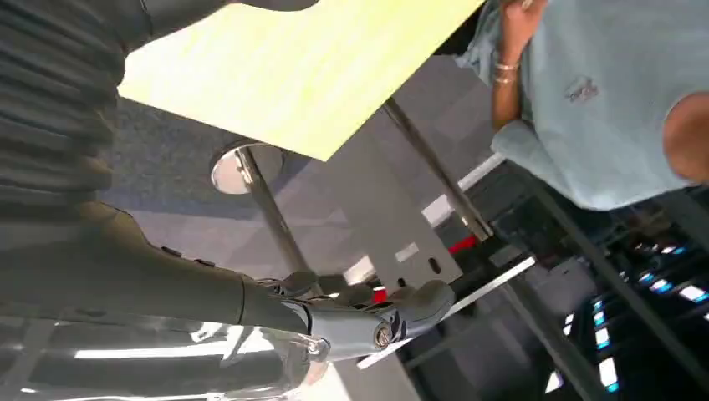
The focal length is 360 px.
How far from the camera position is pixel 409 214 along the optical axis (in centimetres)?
103.9

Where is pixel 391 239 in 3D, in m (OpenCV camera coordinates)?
(0.104, 0.103, 1.032)

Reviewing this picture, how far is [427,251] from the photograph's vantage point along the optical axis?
974 millimetres

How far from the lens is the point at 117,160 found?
4.348 ft

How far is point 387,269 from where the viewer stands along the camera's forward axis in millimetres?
1004

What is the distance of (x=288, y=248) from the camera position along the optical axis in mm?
1447

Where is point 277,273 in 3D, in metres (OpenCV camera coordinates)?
(-0.629, 0.568, 2.919)

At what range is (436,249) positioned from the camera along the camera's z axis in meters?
0.965

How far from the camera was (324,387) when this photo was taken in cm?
291.6

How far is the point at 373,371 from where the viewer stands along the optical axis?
10.501 ft

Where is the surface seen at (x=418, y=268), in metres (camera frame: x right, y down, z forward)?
(0.169, 0.174, 0.965)

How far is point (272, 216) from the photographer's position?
151.9cm
